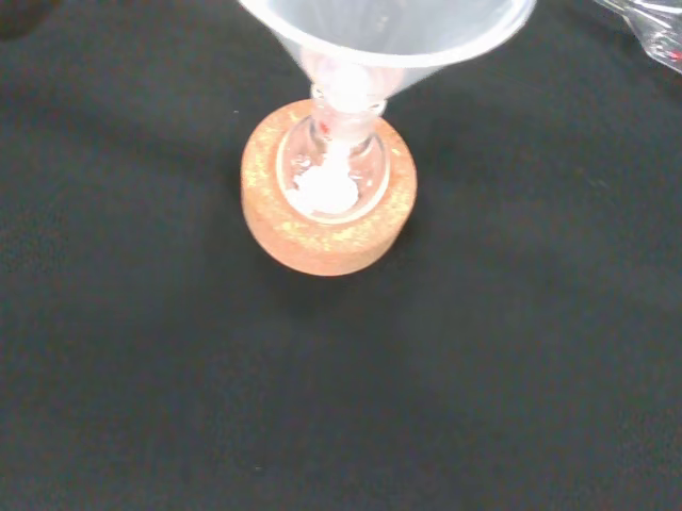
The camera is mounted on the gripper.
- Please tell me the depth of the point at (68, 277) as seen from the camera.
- about 28.6 centimeters
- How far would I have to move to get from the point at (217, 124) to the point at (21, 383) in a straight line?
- about 14.8 centimeters
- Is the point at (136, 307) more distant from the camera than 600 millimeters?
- no
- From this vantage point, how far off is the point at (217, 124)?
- about 32.5 centimeters
